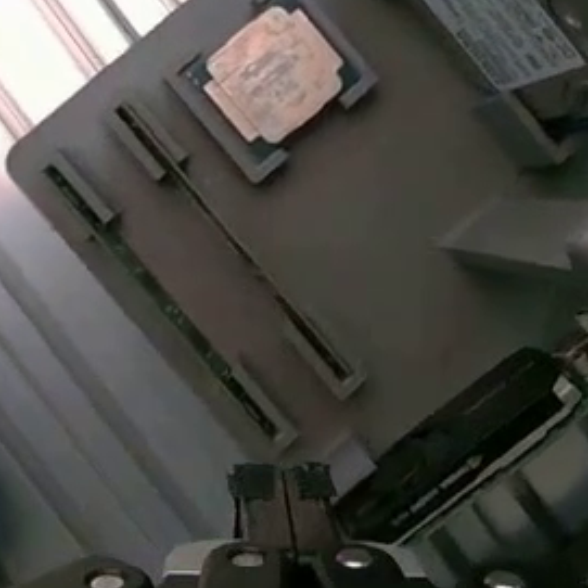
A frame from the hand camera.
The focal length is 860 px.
The estimated width of the processor chip at [274, 77] is 49mm.
The processor chip at [274, 77] is at a depth of 333mm.
